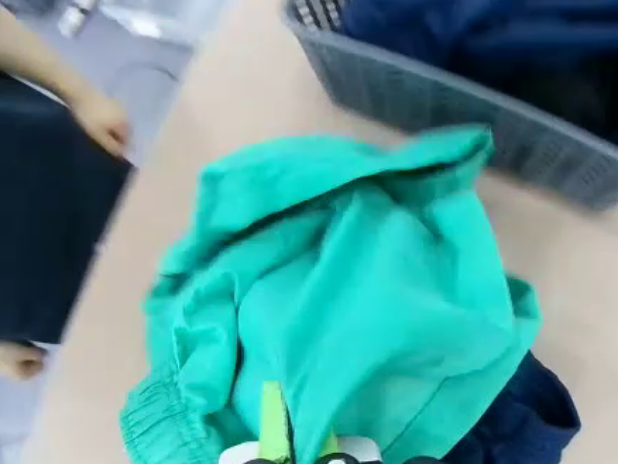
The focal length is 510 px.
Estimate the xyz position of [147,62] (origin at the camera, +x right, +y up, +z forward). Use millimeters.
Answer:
(-538, 572, 1594)

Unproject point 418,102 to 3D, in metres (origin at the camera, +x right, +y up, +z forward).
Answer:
(0.082, 0.098, 0.370)

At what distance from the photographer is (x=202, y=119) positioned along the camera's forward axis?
48.1 centimetres

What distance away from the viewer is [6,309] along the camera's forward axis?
1.843 feet

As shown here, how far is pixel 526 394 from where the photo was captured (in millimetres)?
360

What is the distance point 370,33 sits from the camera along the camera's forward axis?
1.099 ft

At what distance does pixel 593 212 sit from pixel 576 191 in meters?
0.039

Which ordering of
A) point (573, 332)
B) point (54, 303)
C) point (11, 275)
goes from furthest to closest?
point (54, 303), point (11, 275), point (573, 332)

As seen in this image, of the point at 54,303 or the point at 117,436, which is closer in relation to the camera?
the point at 117,436

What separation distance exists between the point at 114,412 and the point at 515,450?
35.7cm

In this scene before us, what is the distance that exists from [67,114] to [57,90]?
3.6 centimetres

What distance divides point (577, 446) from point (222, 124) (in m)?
0.433

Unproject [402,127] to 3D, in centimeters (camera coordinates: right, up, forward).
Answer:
(8.2, 9.2, 43.7)

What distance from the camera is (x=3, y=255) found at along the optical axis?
0.528m

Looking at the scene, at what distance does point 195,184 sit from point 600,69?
354mm

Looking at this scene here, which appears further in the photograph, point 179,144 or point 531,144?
point 179,144

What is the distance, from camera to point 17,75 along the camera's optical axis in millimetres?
538

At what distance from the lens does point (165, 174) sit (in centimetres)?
47.7

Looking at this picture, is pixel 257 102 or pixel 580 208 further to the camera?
pixel 257 102

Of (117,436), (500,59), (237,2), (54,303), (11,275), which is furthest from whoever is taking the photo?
(54,303)

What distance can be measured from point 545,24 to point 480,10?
0.041m

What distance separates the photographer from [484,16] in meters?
0.278

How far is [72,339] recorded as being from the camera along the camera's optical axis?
1.515ft
